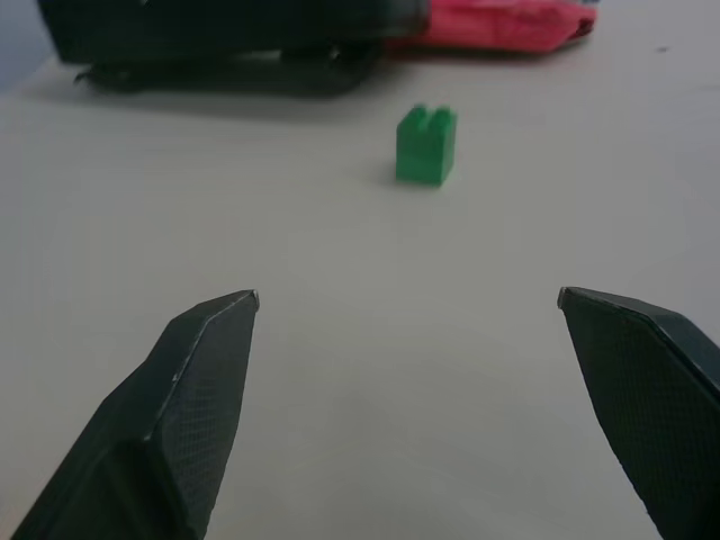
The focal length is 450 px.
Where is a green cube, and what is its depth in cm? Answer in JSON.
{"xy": [425, 134], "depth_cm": 23.9}
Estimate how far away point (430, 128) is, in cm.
24.0
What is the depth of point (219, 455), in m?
0.075
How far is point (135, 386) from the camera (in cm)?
6.3
